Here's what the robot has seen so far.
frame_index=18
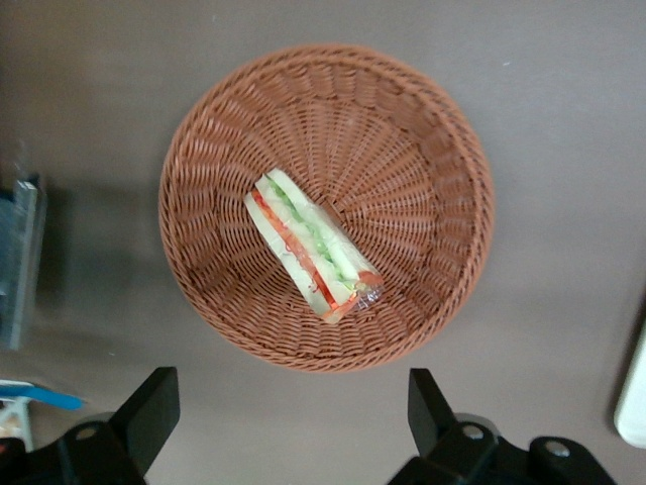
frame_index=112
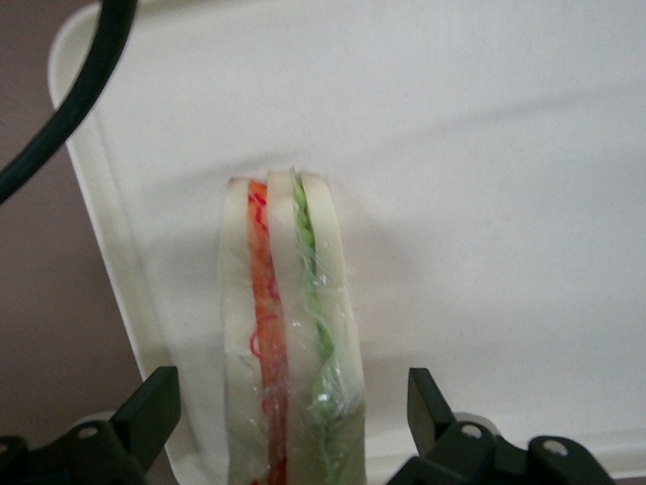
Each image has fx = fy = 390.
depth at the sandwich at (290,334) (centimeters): 14.4
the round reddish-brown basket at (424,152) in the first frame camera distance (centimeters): 35.9
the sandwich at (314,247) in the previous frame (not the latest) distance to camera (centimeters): 30.6
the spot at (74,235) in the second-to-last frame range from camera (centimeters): 41.6
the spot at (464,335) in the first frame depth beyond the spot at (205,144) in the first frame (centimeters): 8.2
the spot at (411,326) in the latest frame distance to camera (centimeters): 20.2
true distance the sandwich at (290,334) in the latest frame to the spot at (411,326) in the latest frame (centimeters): 8.2
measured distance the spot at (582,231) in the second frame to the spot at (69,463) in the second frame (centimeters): 21.4
